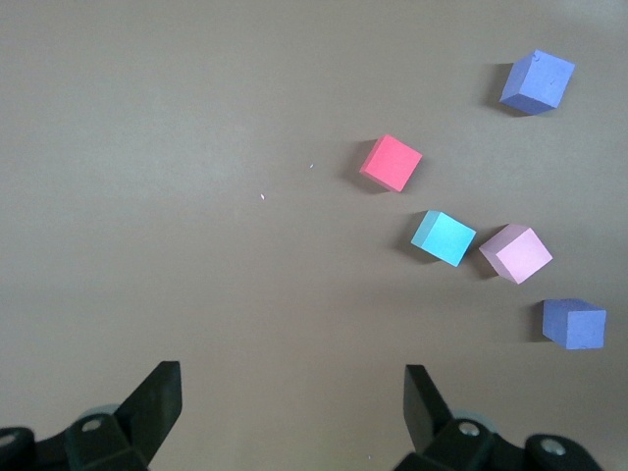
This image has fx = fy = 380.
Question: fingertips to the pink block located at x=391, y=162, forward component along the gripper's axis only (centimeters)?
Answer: The pink block located at x=391, y=162 is 38.0 cm ahead.

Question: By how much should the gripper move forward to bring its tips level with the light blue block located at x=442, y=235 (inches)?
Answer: Approx. 15.3 in.

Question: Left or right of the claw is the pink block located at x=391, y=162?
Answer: Right, that's it.

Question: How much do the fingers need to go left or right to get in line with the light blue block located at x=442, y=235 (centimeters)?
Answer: From here, 18.9 cm to the right.

